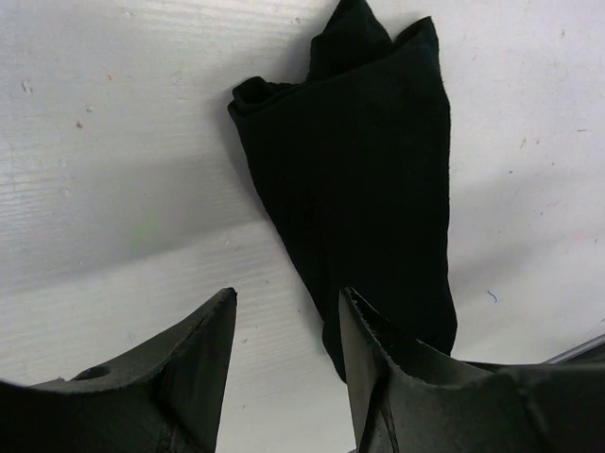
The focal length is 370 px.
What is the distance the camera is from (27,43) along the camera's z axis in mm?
119

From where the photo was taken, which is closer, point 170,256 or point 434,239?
point 170,256

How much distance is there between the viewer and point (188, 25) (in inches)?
5.35

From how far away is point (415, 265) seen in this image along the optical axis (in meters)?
0.228

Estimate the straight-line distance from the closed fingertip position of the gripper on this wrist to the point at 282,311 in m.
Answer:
0.074

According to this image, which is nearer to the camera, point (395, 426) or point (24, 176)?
point (395, 426)

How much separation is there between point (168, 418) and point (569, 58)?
0.288 meters

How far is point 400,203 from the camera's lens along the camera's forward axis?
0.199 meters

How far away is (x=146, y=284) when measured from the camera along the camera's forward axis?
173 mm

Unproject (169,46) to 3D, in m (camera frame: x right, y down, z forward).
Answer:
(-0.052, -0.068, 0.136)

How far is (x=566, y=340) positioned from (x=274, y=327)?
398 mm

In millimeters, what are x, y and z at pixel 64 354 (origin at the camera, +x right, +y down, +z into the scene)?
(-114, 58, 170)

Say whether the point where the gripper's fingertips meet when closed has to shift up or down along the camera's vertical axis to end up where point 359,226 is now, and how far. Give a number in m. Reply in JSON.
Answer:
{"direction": "up", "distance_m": 0.026}

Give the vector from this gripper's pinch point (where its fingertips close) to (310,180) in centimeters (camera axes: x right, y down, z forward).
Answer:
(0.9, -4.7, 2.3)

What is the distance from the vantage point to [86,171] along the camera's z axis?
14.2cm

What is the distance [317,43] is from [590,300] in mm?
437

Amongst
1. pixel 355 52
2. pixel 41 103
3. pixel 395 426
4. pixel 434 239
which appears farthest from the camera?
pixel 434 239

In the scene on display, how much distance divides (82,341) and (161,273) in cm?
4.8

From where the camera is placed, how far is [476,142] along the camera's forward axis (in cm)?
22.7

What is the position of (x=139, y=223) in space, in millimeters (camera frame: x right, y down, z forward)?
(-73, -3, 159)

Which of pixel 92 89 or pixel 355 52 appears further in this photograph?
pixel 355 52

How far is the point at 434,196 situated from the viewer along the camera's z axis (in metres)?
0.210

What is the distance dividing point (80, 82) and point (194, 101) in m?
0.039

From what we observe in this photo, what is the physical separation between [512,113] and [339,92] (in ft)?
0.447

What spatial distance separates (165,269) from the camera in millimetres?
174

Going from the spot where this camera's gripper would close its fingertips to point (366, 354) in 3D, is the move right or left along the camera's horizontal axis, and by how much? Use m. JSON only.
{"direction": "right", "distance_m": 0.022}

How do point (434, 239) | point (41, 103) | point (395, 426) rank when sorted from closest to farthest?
point (395, 426) → point (41, 103) → point (434, 239)
